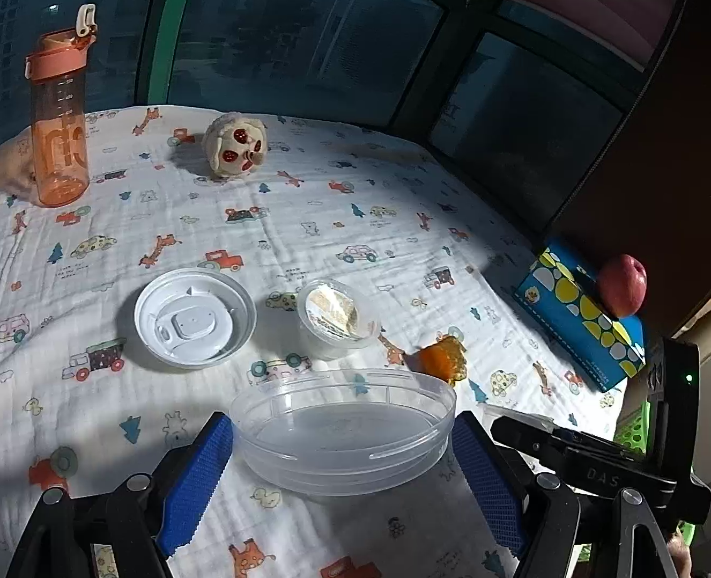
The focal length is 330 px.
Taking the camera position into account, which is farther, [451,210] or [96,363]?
[451,210]

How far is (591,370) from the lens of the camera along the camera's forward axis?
383 millimetres

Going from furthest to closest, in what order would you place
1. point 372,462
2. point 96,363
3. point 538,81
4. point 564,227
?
point 538,81 > point 564,227 > point 96,363 > point 372,462

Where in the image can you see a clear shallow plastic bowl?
(341,431)

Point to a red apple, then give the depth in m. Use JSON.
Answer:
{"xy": [621, 284], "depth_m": 0.332}

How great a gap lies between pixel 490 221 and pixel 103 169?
677mm

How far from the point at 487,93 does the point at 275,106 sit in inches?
22.56

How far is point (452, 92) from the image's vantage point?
28.82 inches

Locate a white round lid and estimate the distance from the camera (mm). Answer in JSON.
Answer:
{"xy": [195, 318], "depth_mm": 235}

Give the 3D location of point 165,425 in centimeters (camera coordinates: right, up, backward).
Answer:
(-12.4, -8.6, -17.6)

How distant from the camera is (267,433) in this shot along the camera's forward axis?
128 millimetres

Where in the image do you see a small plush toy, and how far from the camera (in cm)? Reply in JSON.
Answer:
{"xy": [235, 145], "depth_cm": 36.2}

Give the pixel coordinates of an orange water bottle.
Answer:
(60,119)

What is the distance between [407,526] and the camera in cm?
18.3

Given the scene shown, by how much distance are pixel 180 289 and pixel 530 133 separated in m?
0.828

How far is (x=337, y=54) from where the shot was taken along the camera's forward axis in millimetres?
536

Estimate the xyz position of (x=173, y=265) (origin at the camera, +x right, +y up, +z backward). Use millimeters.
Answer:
(-165, 25, -271)

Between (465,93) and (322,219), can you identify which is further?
(465,93)

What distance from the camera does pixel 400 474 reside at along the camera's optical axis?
0.098 meters

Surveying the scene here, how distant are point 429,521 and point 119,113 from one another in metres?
0.589

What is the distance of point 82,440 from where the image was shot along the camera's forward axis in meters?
0.141

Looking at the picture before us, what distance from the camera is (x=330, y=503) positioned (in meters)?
0.179

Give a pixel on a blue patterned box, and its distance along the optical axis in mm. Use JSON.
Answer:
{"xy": [580, 315], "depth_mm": 371}
